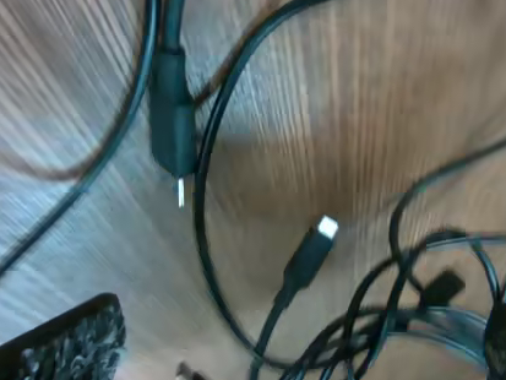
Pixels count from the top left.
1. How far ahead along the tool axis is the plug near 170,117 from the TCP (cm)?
4.0 cm.
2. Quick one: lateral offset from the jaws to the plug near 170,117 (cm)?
3.9 cm to the left.
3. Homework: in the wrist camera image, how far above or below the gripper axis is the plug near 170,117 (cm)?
3.8 cm up.
